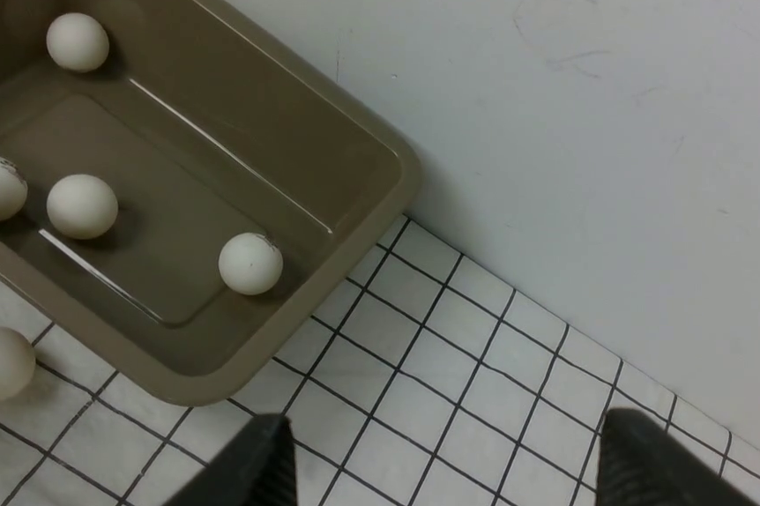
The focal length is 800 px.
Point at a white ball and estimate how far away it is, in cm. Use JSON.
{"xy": [250, 260], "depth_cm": 49.5}
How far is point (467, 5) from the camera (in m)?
0.453
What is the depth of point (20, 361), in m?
0.436
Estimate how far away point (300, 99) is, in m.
0.519
